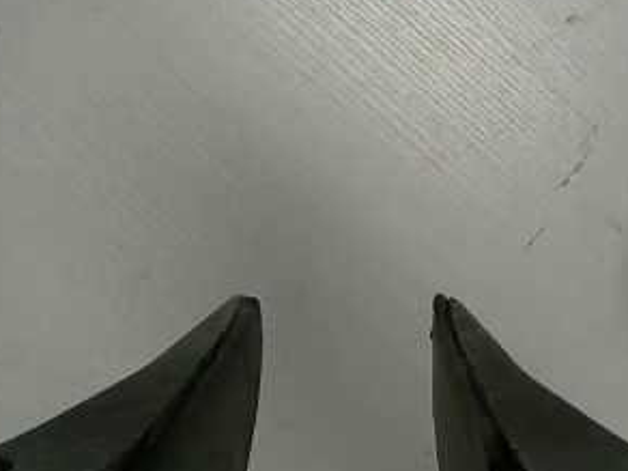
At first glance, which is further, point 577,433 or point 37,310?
point 37,310

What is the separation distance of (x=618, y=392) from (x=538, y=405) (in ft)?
1.073

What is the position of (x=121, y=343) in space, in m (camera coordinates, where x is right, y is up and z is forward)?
(-0.090, -0.051, 0.407)

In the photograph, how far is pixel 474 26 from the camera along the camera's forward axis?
1.228ft

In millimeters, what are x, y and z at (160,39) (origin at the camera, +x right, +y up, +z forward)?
(-69, 88, 385)

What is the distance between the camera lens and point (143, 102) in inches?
15.35

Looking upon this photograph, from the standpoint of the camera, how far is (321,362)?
1.318 feet

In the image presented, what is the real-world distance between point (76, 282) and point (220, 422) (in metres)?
0.306

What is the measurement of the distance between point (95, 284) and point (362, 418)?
0.141 metres

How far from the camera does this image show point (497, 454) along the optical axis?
8.2cm

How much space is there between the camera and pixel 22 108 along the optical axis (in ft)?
1.294

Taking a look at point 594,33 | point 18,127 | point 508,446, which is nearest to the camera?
point 508,446

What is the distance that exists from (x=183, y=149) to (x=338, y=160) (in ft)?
0.233

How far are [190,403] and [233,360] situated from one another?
25 mm

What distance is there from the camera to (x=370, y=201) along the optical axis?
0.389m

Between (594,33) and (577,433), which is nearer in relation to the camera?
(577,433)

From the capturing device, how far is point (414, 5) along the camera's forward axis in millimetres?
375

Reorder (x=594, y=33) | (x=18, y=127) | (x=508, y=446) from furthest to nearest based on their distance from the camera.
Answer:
(x=18, y=127), (x=594, y=33), (x=508, y=446)

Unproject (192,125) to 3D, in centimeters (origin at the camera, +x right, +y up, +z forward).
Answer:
(-5.5, 5.0, 39.0)

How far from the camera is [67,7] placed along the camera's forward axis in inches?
15.20

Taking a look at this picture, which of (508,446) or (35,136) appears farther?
(35,136)

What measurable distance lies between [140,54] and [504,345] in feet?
0.705

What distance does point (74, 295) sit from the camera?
1.331ft
